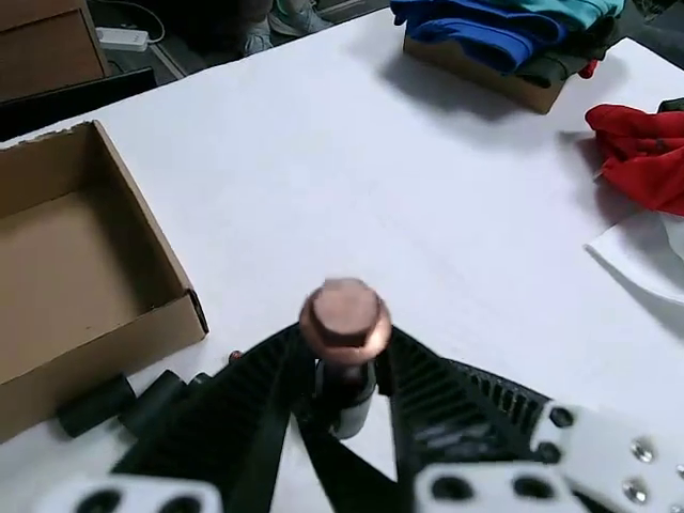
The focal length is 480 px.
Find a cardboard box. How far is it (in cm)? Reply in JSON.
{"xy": [98, 298], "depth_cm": 29.7}
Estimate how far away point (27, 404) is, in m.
0.24
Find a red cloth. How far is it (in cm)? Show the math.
Pixel: (639, 143)
Opposite edges: (634, 109), (634, 200)
Size in pixels = 200 - 109 = 91 px
Physical size ≈ 7.0 cm
Depth = focal length × physical size / size in pixels = 480 × 7.0 / 91 = 36.9 cm
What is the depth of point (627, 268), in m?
0.34
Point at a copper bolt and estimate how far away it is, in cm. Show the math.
Pixel: (345, 325)
Opposite edges: (314, 351), (377, 295)
Size in pixels = √((377 - 314)² + (351 - 295)²) = 84 px
Physical size ≈ 2.0 cm
Depth = focal length × physical size / size in pixels = 480 × 2.0 / 84 = 11.4 cm
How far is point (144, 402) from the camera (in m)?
0.25
